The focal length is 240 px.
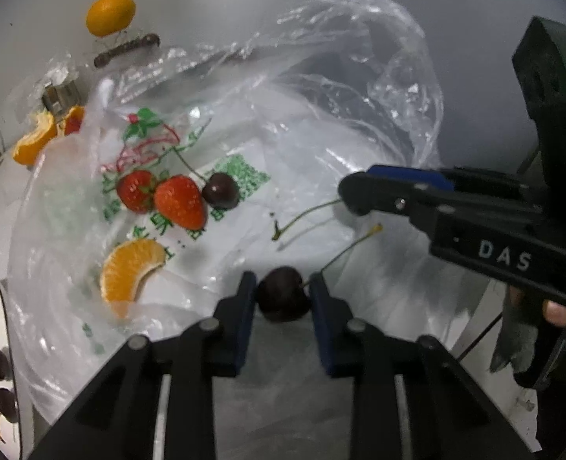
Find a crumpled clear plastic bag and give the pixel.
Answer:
(323, 116)

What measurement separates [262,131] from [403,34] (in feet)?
0.508

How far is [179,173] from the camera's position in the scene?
0.187 meters

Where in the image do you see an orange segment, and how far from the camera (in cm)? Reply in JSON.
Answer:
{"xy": [130, 269], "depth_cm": 12.5}

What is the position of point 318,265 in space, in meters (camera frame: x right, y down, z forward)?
(0.023, 0.023, 0.153)

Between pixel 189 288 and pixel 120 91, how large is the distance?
14.1cm

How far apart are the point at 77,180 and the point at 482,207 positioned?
0.652 feet

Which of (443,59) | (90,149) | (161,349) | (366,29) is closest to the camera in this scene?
(161,349)

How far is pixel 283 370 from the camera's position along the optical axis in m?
0.113

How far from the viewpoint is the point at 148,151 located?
14.8cm

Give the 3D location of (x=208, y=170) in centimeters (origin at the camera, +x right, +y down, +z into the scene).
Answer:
(-6.4, -5.1, 19.6)

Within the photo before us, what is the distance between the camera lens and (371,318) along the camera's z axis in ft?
0.434

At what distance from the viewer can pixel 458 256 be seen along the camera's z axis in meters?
0.063

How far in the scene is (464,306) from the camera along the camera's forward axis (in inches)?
5.36

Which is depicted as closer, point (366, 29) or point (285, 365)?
point (285, 365)

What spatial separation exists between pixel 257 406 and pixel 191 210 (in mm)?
125

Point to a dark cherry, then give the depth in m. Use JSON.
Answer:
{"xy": [283, 299], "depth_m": 0.107}

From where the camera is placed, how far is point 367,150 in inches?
7.72

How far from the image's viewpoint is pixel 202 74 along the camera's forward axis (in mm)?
139

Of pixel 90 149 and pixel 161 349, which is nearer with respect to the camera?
pixel 161 349
